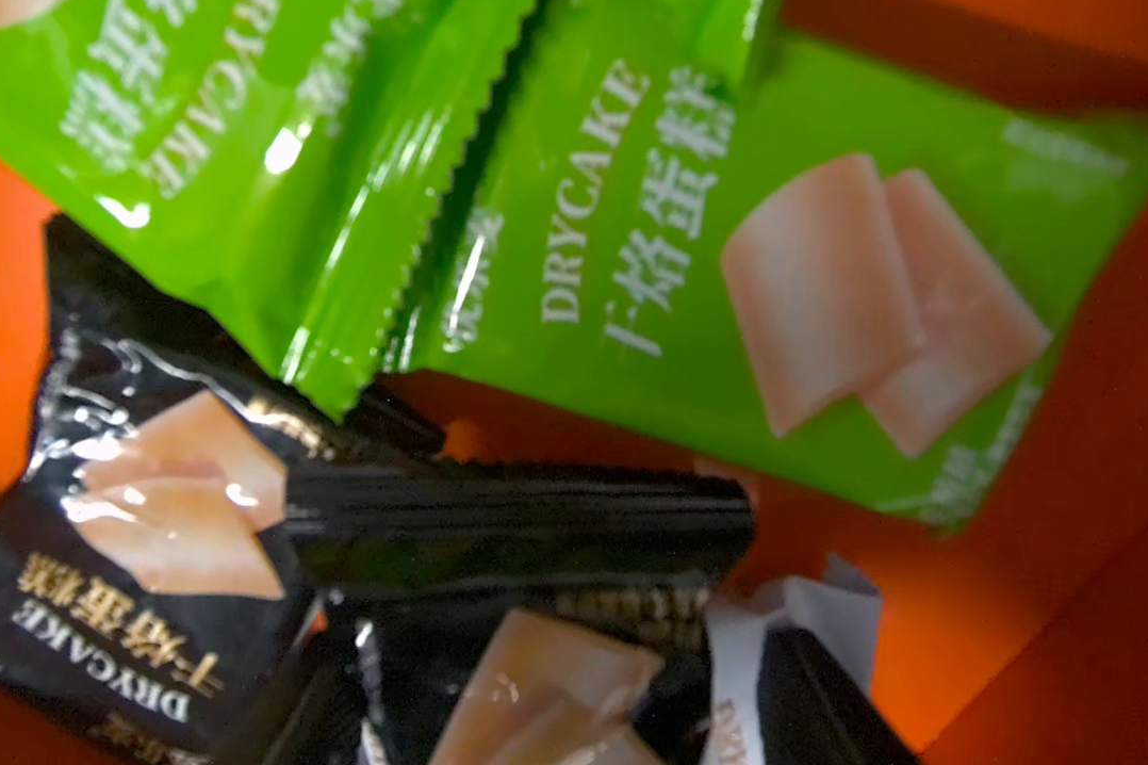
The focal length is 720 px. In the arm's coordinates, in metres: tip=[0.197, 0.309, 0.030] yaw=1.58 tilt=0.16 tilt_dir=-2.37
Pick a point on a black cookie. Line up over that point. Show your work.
Black cookie: pixel (540, 753)
Going straight down, the gripper lands at: (530, 690)
Offset right in the picture ≈ 0.003 m
Offset up in the picture ≈ 0.008 m, after correcting for the viewing angle (in raw pixels, the point is below the landing spot)
Picture right, in the arm's axes = (cos(yaw), sin(yaw)) = (cos(1.58), sin(1.58)) = (-0.009, 1.000)
Picture up, in the arm's axes = (-sin(yaw), cos(yaw)) = (-1.000, -0.009)
Move = offset right × picture right + offset up × picture up = 0.003 × (-0.009, 1.000) + 0.008 × (-1.000, -0.009) = (-0.008, 0.003) m
New position = tip + move = (0.197, 0.309) + (-0.008, 0.003) = (0.189, 0.312) m
Length of the move = √((-0.008)² + 0.003²) = 0.009 m
Already lined up (within 0.02 m)? 0.009 < 0.02, so yes
